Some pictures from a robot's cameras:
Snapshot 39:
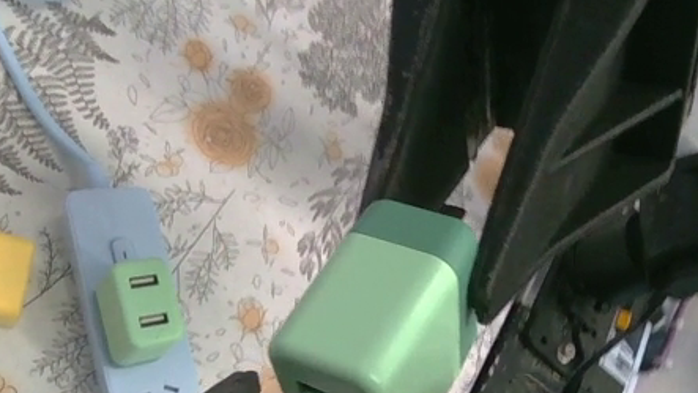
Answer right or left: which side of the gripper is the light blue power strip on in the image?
Left.
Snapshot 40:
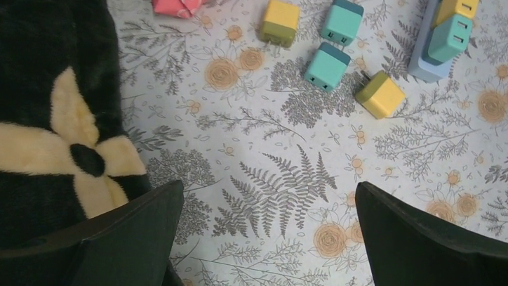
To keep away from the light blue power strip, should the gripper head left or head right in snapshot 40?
Left.
